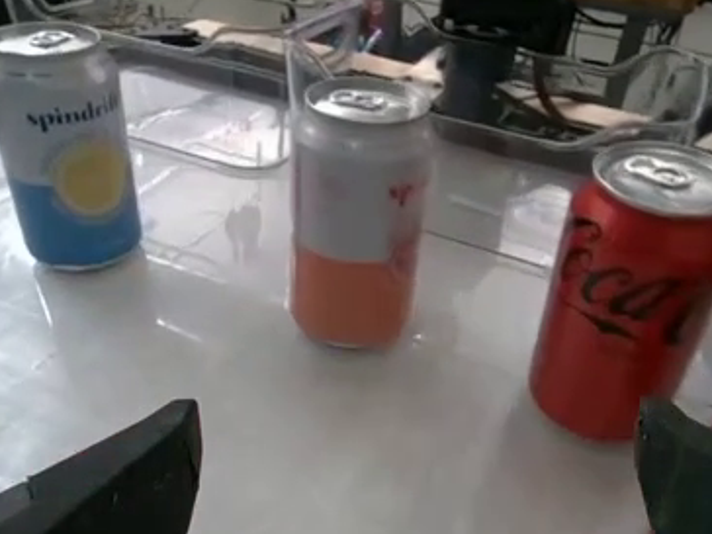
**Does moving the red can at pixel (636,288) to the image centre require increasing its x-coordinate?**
No.

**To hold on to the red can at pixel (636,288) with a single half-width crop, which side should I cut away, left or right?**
Left.

